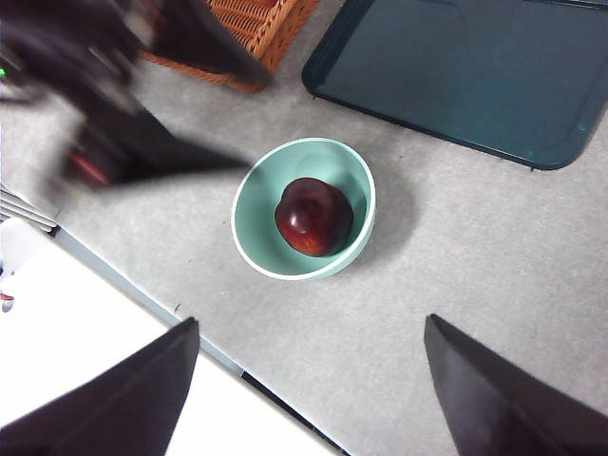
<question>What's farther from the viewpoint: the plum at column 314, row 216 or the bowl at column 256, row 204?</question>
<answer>bowl</answer>
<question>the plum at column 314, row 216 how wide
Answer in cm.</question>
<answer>6.3</answer>
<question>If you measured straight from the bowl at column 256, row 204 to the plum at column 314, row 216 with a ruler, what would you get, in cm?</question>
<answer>8.0</answer>
